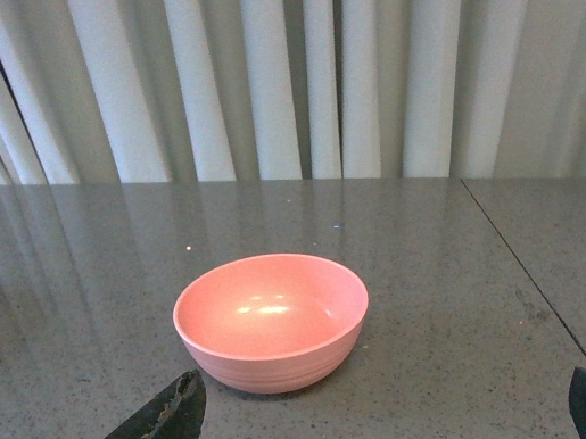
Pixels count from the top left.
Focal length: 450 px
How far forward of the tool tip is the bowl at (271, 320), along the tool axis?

24.2 cm

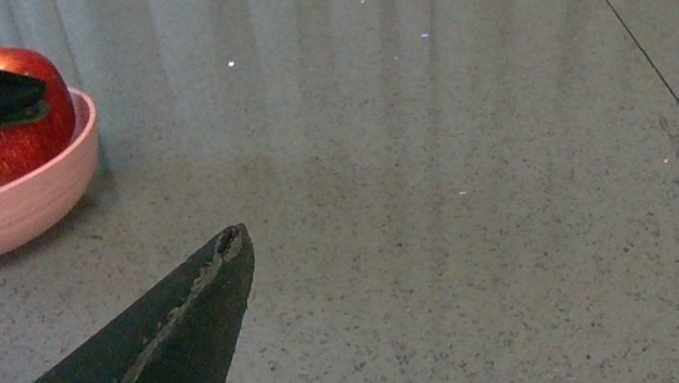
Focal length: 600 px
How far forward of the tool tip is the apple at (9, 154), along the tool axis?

18.1 cm

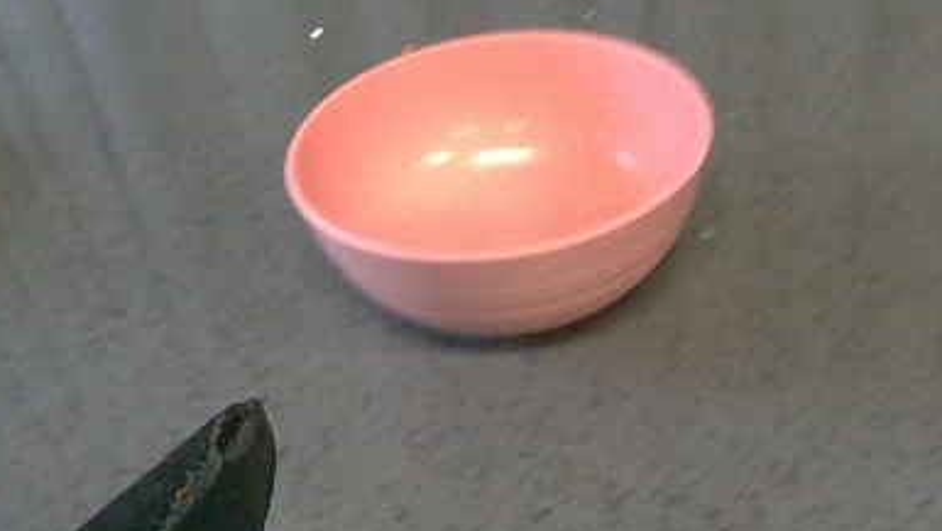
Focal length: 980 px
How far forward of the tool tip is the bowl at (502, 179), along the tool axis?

25.8 cm

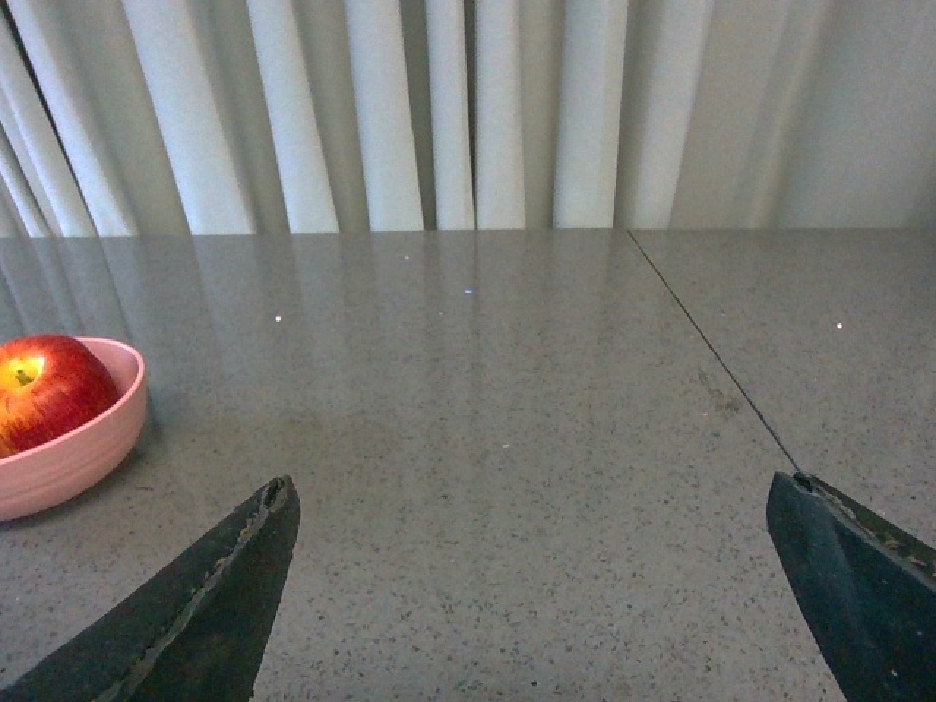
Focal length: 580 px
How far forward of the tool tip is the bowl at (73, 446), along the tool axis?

14.9 cm

